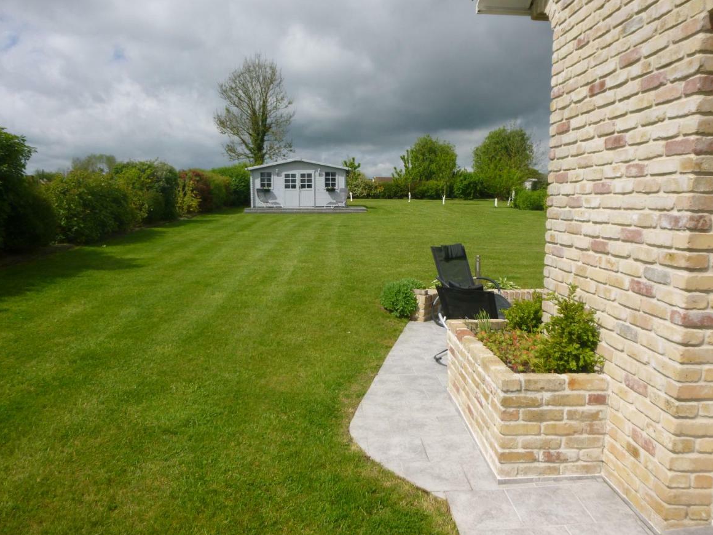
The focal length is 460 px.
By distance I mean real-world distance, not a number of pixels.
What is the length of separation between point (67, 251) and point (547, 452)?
1256cm

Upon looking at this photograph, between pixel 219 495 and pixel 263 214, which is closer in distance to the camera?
pixel 219 495

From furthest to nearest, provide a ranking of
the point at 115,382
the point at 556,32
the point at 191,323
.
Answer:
1. the point at 191,323
2. the point at 115,382
3. the point at 556,32

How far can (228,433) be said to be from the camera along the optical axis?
3610mm

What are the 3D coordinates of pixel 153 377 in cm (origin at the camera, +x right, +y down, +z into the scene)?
(-205, 112, 463)

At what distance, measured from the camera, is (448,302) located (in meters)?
4.96

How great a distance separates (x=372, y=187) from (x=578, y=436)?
39.6 meters

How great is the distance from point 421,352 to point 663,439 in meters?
3.28

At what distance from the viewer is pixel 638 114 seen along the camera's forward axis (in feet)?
8.59

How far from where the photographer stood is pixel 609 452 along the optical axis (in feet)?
9.62

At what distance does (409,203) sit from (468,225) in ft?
47.1

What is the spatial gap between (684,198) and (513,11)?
10.2ft

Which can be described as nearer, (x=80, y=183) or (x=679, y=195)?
(x=679, y=195)

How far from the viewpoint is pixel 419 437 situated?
3.55 metres

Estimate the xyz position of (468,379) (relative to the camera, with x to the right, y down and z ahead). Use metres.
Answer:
(0.90, 0.90, 3.67)

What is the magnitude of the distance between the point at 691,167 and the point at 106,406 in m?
4.55

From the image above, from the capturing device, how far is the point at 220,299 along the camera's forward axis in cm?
783

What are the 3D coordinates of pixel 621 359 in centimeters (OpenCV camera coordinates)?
(161, 56, 278)

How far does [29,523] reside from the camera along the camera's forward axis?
2.63m

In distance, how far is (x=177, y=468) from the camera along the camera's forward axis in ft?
10.3

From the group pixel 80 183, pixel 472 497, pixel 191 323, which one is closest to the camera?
pixel 472 497

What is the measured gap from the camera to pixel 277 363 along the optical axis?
5119 millimetres
